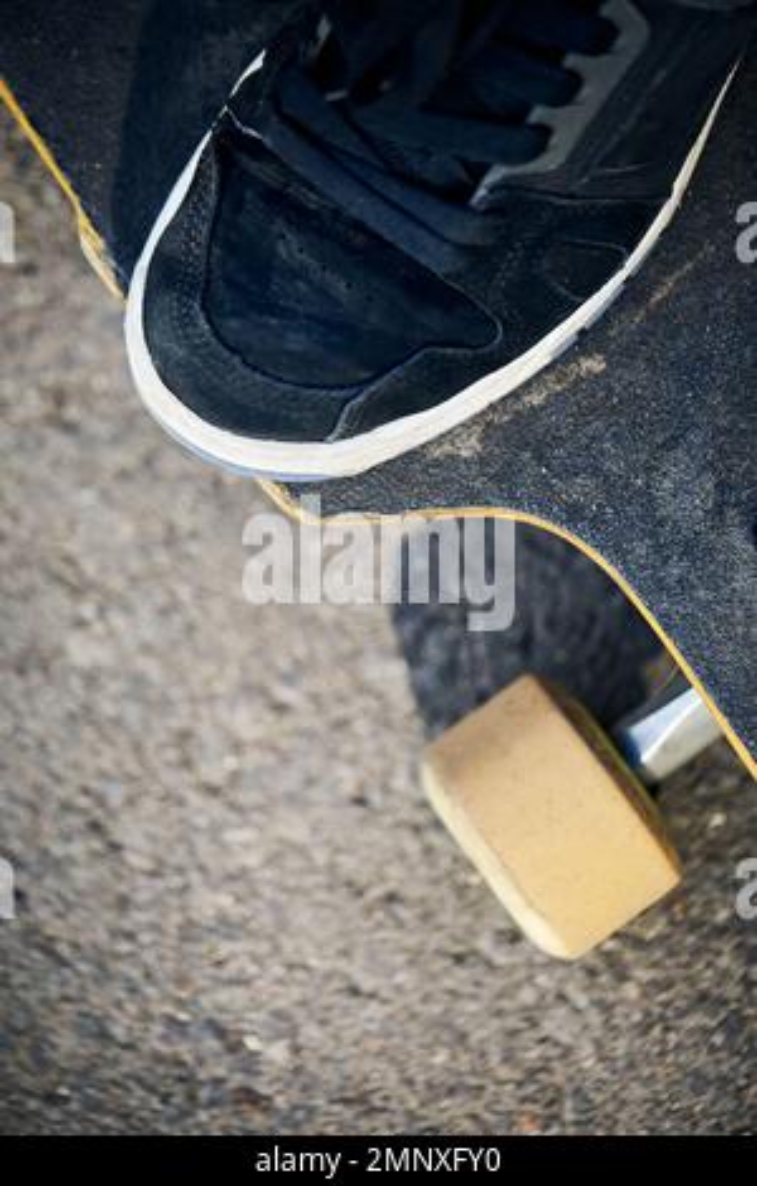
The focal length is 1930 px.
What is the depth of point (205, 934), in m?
0.52
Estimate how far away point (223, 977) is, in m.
0.52
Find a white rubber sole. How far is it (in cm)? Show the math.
Pixel: (389, 432)
Edge pixels: (157, 417), (667, 225)
Size in the image = √((667 - 157)² + (417 - 225)²) = 545 px
Real size ≈ 12.5 cm
Distance = focal length × real size / size in the image = 1930 × 12.5 / 545 = 44.3 cm
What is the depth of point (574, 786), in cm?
47.4
